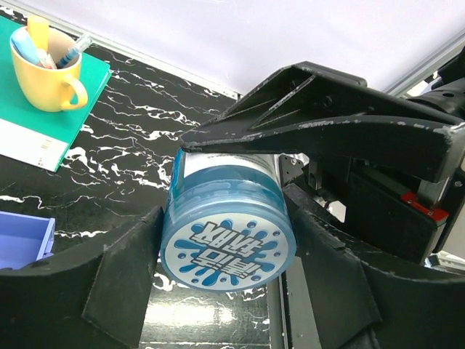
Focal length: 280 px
- How far is the yellow mug in front of your fingers, counting only the gripper's forward direction, in metres?
= 0.264
- From fingertips to the light blue bin @ x=26, y=235, what's the distance, in metres?
= 0.327
- distance left right from fingers to the yellow mug, in metres? Count right as positive.
= -0.255
